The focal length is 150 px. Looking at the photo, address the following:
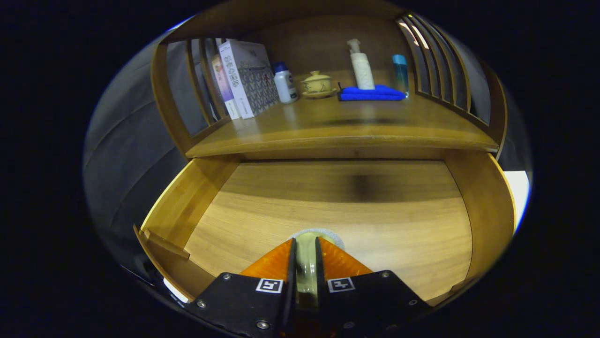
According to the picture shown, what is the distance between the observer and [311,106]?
0.898 ft

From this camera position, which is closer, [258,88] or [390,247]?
[390,247]

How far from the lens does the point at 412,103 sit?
22.9 centimetres

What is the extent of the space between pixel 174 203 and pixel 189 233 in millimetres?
73

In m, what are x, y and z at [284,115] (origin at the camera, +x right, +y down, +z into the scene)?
(-0.036, -0.123, 0.258)

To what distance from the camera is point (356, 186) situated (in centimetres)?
23.6

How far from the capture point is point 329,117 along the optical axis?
8.13 inches

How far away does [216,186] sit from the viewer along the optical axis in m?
0.294

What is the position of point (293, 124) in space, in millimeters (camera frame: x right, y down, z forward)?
(-15, -83, 209)

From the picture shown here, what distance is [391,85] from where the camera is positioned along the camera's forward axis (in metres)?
0.329

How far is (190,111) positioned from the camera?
238 millimetres

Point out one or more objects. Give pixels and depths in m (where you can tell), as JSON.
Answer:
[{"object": "blue bottle", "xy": [401, 72]}, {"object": "folded blue cloth", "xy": [371, 94], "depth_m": 0.255}, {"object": "white pump bottle", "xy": [362, 65], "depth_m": 0.256}, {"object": "drawer", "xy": [187, 197], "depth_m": 0.224}, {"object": "little yellow teapot", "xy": [317, 83], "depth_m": 0.292}, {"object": "small white bottle", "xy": [284, 83], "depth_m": 0.298}]

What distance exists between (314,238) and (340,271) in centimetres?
6.3

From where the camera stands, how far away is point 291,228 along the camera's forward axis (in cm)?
20.2

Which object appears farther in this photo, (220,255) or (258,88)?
(258,88)

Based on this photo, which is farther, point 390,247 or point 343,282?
point 390,247

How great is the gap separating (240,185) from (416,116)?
1.164ft

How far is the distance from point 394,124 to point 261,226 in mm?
243
